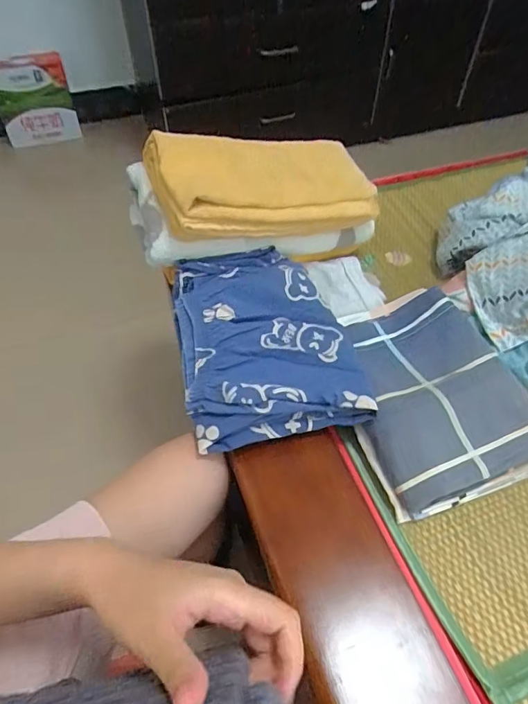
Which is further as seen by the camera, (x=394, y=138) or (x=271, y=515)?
(x=394, y=138)

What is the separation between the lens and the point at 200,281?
2.036 ft

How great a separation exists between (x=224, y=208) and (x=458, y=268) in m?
0.38

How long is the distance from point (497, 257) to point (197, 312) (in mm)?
408

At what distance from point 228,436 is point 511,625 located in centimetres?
32.8

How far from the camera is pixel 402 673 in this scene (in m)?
0.41

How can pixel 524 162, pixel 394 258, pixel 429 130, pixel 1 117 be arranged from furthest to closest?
pixel 429 130
pixel 1 117
pixel 524 162
pixel 394 258

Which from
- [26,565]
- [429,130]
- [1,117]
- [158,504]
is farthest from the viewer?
[429,130]

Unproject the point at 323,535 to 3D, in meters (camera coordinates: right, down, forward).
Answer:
(0.060, 0.184, 0.476)

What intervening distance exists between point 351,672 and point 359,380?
27.9 cm

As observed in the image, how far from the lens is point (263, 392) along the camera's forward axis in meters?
0.50

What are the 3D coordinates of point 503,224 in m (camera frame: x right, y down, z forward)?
(0.348, -0.186, 0.690)

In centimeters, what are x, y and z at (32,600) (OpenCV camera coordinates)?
(-14.0, 15.0, 28.6)

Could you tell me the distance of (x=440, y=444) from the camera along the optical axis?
1.689ft

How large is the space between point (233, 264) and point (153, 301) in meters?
0.93

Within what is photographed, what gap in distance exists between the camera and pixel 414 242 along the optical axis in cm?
107.2

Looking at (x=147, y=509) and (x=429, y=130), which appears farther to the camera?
(x=429, y=130)

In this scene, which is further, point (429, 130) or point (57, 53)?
point (429, 130)

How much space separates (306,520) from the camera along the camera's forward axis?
19.02 inches

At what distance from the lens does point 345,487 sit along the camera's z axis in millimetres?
495

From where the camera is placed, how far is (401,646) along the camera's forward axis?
1.373 feet

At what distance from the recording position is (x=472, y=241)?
0.70 metres

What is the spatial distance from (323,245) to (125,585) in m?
0.56
